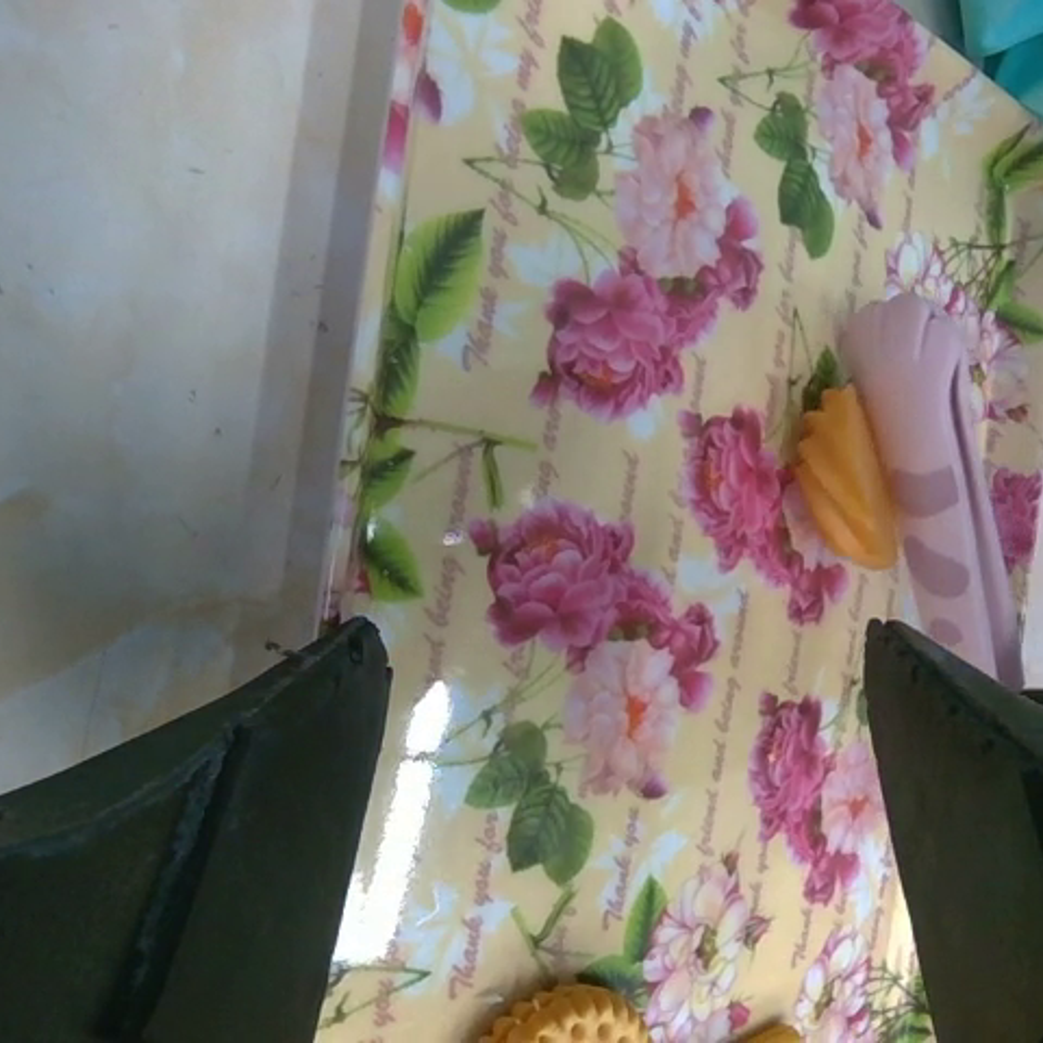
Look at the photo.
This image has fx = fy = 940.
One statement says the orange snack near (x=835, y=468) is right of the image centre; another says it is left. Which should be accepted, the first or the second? The first.
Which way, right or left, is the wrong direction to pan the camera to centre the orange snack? Left.
